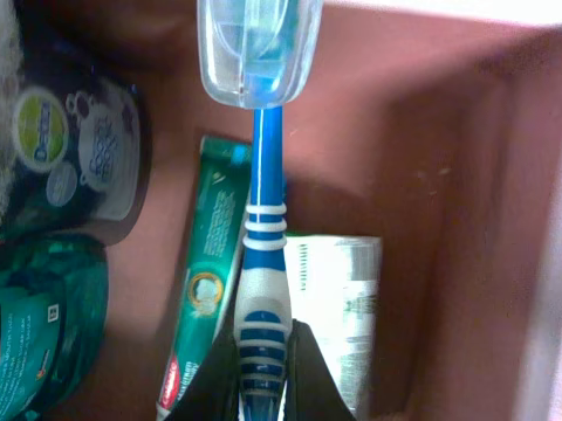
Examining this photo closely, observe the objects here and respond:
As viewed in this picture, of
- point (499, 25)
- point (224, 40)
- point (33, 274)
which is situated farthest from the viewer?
point (33, 274)

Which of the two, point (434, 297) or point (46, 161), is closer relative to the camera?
point (46, 161)

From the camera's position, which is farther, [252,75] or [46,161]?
[46,161]

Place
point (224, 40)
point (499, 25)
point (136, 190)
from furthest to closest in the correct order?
1. point (136, 190)
2. point (499, 25)
3. point (224, 40)

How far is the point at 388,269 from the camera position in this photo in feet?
0.592

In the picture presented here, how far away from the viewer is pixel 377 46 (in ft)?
0.420

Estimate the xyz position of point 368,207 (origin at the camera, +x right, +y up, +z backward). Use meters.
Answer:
(0.040, 0.001, -0.181)

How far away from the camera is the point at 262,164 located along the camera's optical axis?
89 millimetres

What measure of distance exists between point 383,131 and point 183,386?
0.146 metres

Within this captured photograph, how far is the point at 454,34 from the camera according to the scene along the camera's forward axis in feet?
0.361

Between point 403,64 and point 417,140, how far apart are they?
50mm

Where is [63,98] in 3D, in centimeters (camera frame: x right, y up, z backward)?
(-6.9, 3.6, -11.4)

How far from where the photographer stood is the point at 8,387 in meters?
0.125

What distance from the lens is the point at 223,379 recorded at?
0.066 metres

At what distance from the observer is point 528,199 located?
0.377 feet

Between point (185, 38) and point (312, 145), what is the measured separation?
0.074 meters

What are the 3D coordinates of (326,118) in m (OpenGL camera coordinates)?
(0.021, 0.044, -0.183)

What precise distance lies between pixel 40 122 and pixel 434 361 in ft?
0.584

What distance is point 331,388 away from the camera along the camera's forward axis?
0.065 metres

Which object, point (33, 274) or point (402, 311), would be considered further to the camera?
point (402, 311)

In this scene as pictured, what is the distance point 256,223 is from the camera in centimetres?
8.9

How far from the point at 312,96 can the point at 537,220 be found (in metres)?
0.109

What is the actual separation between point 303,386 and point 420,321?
13.0 cm
